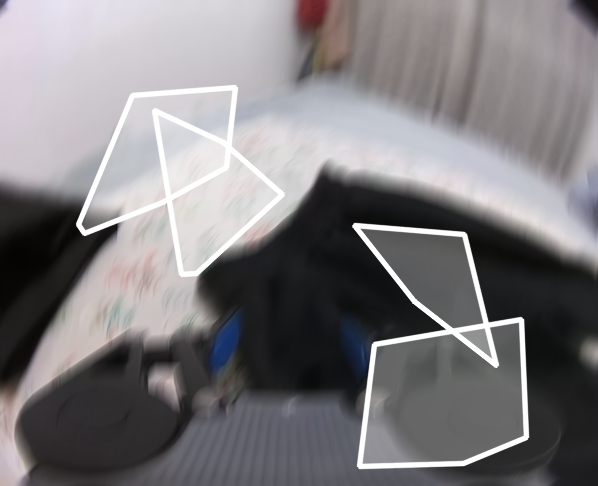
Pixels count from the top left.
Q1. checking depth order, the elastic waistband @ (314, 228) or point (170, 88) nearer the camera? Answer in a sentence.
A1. In the comparison between the elastic waistband @ (314, 228) and point (170, 88), the closer to the camera is the elastic waistband @ (314, 228).

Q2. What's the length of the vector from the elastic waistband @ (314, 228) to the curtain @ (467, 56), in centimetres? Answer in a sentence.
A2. The elastic waistband @ (314, 228) and the curtain @ (467, 56) sit about 213.4 centimetres from each other.

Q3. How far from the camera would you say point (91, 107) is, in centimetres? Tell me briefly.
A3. The depth of point (91, 107) is 76.5 centimetres.

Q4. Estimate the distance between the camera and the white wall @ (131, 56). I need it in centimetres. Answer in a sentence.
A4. The distance between the lens and the white wall @ (131, 56) is 78.5 centimetres.

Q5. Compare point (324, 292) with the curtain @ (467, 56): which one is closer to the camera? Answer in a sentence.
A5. Measured from the camera, the closer of point (324, 292) and the curtain @ (467, 56) is point (324, 292).

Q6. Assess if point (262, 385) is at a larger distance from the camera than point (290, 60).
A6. no

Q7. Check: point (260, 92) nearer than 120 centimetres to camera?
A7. no

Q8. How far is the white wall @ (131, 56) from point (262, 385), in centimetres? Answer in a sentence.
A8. The 3D distance between the white wall @ (131, 56) and point (262, 385) comes to 129.2 centimetres.

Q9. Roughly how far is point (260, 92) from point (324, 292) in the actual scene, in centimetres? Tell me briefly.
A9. As the crow flies, point (260, 92) to point (324, 292) is 185.1 centimetres.

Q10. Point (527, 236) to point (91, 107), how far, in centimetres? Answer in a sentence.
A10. The vector from point (527, 236) to point (91, 107) has a length of 136.9 centimetres.

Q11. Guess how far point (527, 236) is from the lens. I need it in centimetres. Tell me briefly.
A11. Point (527, 236) appears at a camera distance of 33.0 centimetres.

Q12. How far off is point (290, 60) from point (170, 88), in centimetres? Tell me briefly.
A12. Point (170, 88) and point (290, 60) sit about 111.1 centimetres from each other.

